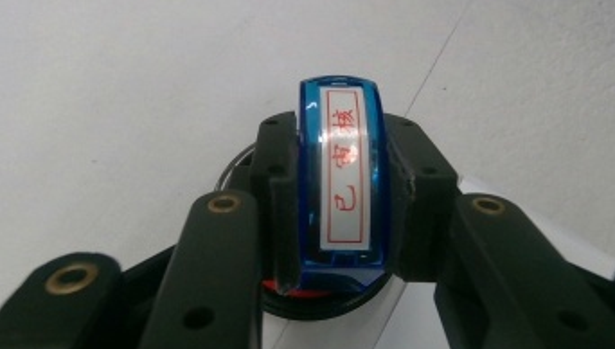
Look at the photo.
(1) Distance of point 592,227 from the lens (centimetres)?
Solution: It's 15.1 centimetres away.
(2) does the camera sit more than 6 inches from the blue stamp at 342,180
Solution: no
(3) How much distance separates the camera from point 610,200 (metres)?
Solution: It's 0.155 metres away.
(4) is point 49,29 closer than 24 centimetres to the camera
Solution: yes
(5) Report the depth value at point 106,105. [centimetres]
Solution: Close to 16.6 centimetres.
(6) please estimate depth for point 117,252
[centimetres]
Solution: About 14.1 centimetres.
